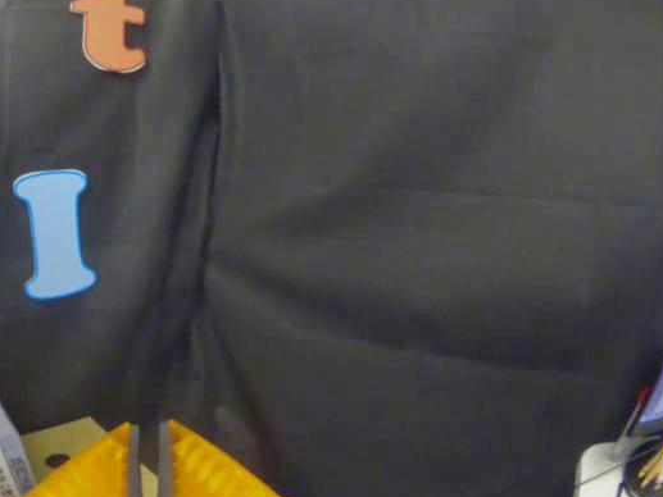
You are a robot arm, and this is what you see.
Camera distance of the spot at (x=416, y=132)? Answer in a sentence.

The distance between the lens and the spot at (x=416, y=132) is 79.5 centimetres.

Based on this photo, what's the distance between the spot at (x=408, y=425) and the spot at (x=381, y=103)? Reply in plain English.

Straight-line distance, the spot at (x=408, y=425) to the spot at (x=381, y=103): 71.8 centimetres.

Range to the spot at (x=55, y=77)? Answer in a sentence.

In camera coordinates, the spot at (x=55, y=77) has a depth of 66.7 centimetres.

